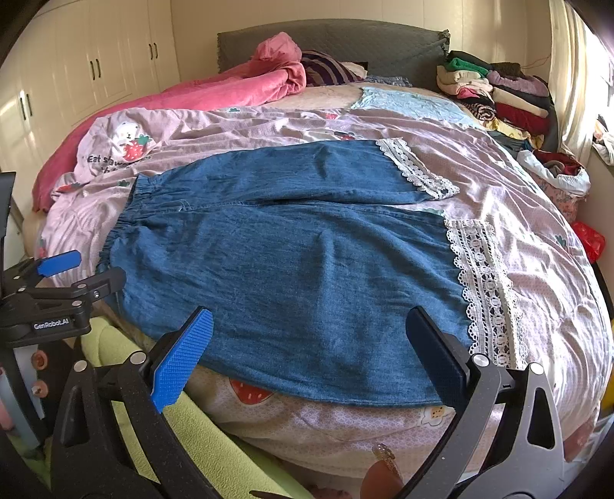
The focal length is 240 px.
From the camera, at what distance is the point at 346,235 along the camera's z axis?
0.241 m

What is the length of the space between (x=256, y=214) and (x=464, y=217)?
0.855 ft

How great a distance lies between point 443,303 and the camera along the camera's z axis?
0.185 meters

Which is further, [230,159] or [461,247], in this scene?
[230,159]

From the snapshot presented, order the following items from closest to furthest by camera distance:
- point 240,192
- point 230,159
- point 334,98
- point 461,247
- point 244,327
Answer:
1. point 244,327
2. point 461,247
3. point 240,192
4. point 230,159
5. point 334,98

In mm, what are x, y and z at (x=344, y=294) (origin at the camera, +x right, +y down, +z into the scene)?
(32, 42, 199)

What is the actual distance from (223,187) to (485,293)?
0.360 metres

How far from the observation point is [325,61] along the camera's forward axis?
4.077 feet

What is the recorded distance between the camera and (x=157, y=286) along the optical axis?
0.701ft

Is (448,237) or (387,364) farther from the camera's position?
(448,237)

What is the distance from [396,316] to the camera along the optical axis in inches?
7.10

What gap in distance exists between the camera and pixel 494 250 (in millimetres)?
209

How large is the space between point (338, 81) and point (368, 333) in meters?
1.595

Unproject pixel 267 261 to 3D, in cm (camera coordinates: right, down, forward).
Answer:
(-3.8, 1.6, 22.6)

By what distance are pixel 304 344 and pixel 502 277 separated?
0.711 feet

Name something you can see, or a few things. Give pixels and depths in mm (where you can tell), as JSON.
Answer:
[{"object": "pink blanket", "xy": [230, 92], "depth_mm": 740}, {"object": "grey headboard", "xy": [384, 42]}]

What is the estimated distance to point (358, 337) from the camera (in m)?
0.172

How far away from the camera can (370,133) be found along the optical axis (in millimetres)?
469
